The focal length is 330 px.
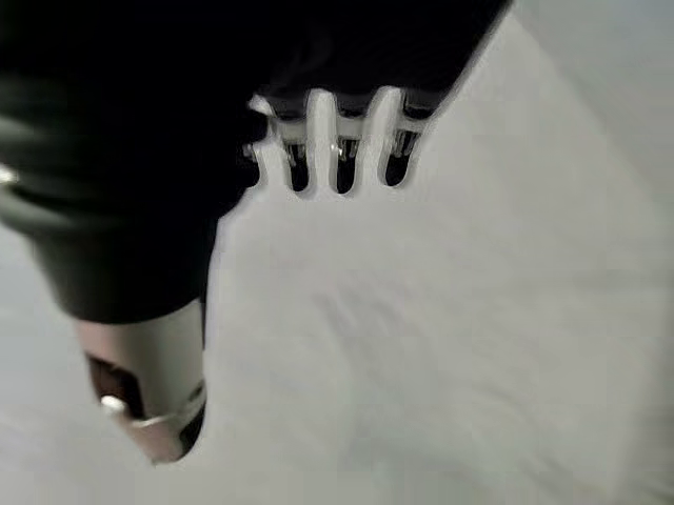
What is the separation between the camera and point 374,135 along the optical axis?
35.7 centimetres

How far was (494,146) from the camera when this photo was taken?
443 mm

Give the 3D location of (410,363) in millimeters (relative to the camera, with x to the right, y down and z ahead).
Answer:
(96, 102, 354)

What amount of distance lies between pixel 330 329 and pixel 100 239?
0.885ft

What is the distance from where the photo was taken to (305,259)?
310 mm

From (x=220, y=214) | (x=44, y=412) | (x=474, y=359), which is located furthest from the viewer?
(x=474, y=359)

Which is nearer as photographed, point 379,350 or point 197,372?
point 197,372

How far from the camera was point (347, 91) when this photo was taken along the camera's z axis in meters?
0.086

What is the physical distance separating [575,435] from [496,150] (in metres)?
0.421

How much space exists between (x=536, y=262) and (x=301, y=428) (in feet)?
1.278

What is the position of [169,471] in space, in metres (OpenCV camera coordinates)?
(-0.111, 0.150, 0.244)

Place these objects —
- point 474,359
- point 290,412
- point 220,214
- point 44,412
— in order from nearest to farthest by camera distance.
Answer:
point 220,214, point 44,412, point 290,412, point 474,359

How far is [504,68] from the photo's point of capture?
467 millimetres

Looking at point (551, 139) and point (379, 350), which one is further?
point (551, 139)

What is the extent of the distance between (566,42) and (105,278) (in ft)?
1.988

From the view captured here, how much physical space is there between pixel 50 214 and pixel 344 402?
0.996 ft

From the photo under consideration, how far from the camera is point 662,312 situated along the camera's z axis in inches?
23.34

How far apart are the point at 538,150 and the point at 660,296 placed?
39.5cm

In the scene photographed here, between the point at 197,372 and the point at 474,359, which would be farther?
the point at 474,359

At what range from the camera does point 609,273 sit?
1.797ft

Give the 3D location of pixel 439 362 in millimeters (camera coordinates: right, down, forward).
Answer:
(134, 106, 373)

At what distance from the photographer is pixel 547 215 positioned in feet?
1.580

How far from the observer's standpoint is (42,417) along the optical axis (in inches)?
8.50
